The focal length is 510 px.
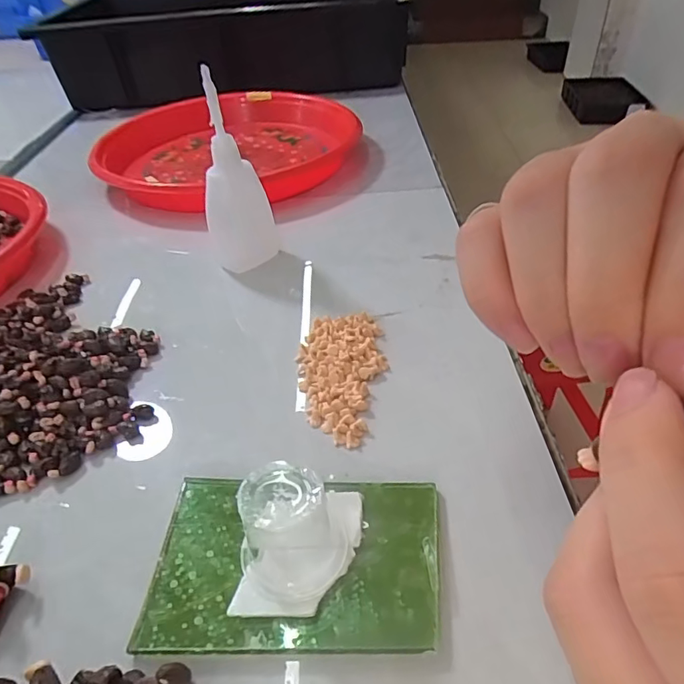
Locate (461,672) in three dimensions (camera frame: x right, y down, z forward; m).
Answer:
(0.038, 0.105, 0.153)

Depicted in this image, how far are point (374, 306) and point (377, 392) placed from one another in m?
0.073

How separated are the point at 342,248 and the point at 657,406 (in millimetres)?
291

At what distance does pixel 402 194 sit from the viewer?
0.429 m

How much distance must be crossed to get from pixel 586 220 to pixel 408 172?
0.380m

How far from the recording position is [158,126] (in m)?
0.544

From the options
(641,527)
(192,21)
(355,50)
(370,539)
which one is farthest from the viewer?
(355,50)

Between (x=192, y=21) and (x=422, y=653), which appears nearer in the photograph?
(x=422, y=653)

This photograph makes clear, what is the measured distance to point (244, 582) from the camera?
17.5cm

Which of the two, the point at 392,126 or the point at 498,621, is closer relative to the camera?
the point at 498,621

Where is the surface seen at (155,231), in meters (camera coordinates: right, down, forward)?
(-0.143, -0.084, 0.405)

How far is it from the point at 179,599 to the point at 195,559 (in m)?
0.015

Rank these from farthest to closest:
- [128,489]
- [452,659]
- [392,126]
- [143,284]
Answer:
[392,126]
[143,284]
[128,489]
[452,659]

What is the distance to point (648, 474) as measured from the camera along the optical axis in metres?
0.083

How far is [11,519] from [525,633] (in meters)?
0.205

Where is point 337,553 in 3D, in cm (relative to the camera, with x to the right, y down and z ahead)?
(-0.2, 7.7, 18.1)

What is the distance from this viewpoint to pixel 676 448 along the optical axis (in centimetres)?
8.4

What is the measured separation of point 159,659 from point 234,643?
27 mm

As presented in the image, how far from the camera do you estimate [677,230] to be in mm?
99

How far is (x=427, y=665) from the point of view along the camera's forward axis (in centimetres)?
15.6

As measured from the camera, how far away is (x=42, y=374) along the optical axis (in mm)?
257

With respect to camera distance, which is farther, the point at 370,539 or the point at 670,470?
the point at 370,539

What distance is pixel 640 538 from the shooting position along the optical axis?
78mm
